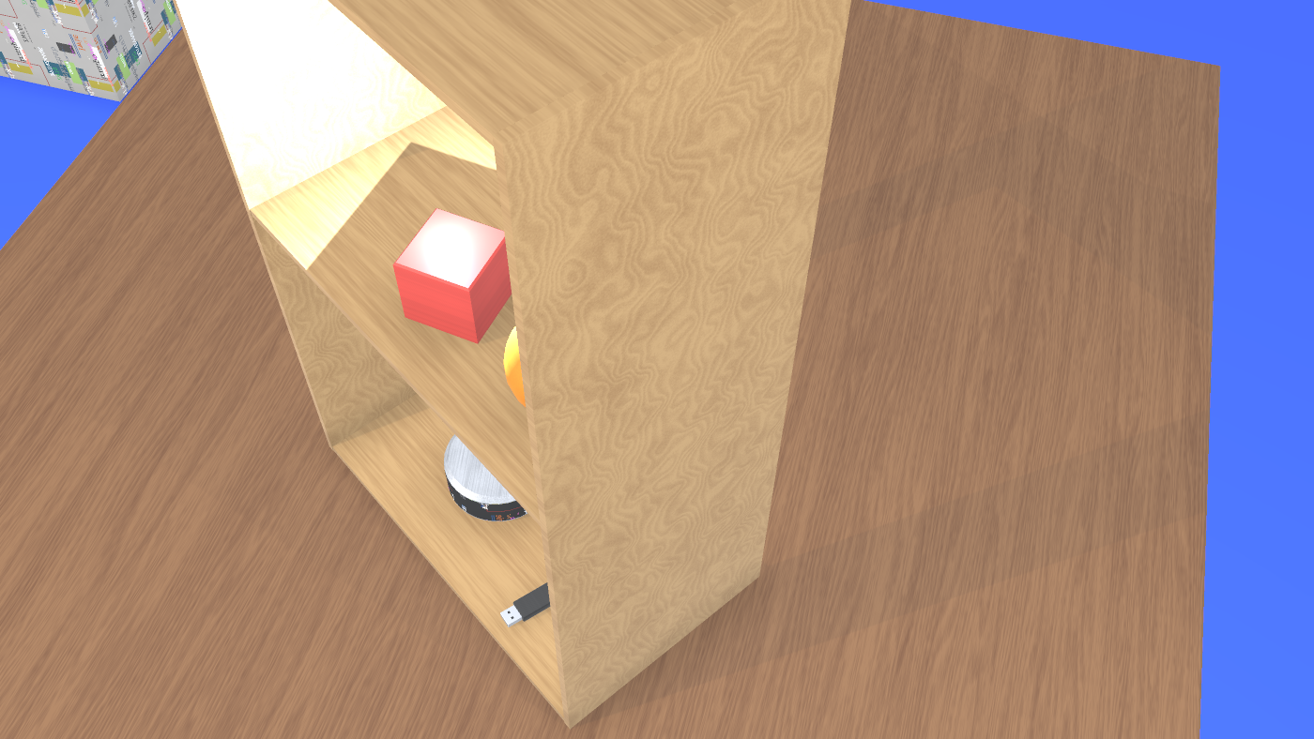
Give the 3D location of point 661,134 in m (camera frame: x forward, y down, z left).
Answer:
(0.521, -0.097, -0.002)

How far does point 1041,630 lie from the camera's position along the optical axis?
95.5 cm

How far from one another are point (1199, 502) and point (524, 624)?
0.551m

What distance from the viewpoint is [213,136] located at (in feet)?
4.173

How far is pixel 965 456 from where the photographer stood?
3.444 ft

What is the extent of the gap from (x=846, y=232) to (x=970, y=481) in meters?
0.289

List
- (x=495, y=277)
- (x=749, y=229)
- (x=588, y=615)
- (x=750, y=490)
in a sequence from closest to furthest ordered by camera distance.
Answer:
(x=749, y=229) → (x=495, y=277) → (x=588, y=615) → (x=750, y=490)

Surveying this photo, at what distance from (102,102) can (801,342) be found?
198.6 cm

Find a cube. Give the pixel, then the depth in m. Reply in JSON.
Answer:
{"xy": [454, 276], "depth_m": 0.721}

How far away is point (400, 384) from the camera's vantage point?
3.449 feet

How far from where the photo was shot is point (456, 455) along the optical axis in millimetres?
996

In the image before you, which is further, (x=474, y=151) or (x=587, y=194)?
(x=474, y=151)

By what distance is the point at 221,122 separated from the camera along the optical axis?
2.501ft

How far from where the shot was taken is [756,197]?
1.991 feet

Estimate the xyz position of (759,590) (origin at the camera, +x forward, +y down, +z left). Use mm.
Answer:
(973, 170, -79)

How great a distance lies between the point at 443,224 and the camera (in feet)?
2.445

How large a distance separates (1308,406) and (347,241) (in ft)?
6.143

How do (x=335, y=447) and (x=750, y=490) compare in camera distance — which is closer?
(x=750, y=490)
